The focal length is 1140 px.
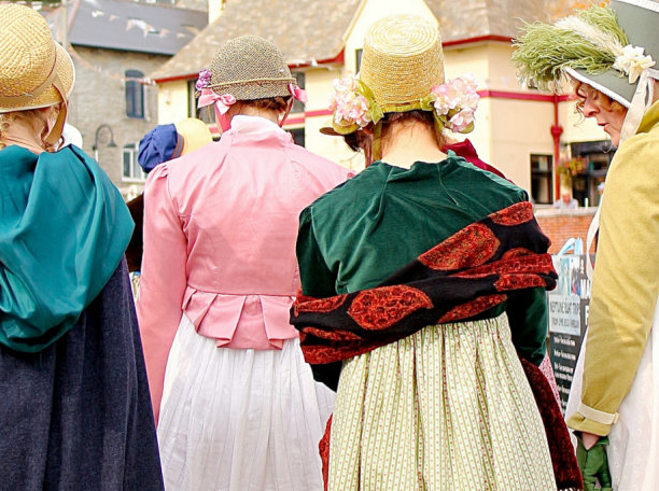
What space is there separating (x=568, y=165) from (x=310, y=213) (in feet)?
87.3

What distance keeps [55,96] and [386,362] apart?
1.13 meters

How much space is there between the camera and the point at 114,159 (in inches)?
1720

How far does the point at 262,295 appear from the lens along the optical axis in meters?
3.96

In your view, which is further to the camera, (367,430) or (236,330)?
(236,330)

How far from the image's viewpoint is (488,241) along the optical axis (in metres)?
2.95

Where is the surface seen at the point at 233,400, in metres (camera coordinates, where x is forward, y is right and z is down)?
(3.94, -0.33, 0.53)

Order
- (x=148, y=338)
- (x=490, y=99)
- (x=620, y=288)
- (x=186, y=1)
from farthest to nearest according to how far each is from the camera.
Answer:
(x=186, y=1) > (x=490, y=99) > (x=148, y=338) > (x=620, y=288)

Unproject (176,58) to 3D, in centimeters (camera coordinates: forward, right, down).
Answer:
(3889, -527, -642)

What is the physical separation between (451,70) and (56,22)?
21.5 metres

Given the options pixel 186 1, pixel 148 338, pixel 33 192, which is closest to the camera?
pixel 33 192

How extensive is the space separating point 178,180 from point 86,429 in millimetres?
1328

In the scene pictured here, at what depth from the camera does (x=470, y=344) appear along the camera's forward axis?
2.93 meters

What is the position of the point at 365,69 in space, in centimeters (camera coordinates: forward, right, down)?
(318, 10, -49)

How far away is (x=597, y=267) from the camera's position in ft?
11.4

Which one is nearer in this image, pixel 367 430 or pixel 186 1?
pixel 367 430

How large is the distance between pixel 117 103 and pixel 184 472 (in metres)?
40.9

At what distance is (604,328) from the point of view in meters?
3.41

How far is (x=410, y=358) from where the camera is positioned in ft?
9.64

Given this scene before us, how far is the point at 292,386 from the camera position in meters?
3.97

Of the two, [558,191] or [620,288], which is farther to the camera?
[558,191]

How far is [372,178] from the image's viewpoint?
10.00ft

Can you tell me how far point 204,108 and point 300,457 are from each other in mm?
1355
